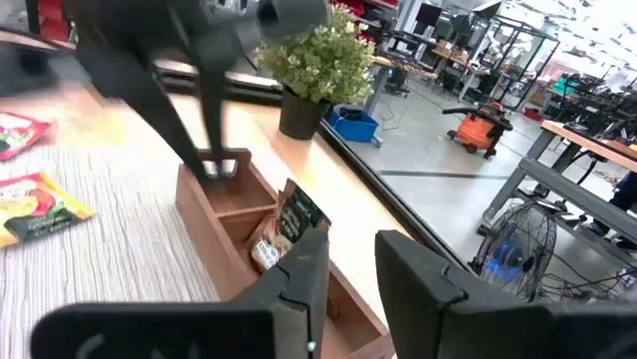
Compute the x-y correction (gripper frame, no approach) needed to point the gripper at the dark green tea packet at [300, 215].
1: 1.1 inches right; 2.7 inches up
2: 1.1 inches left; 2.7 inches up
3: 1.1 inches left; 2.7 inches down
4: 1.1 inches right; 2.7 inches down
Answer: 3
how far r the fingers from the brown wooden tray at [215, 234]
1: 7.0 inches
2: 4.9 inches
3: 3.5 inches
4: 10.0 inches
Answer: 1
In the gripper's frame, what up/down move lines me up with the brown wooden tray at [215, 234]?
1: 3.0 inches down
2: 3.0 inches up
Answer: 1
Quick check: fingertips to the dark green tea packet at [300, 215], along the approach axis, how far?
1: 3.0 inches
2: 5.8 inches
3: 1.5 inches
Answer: 2
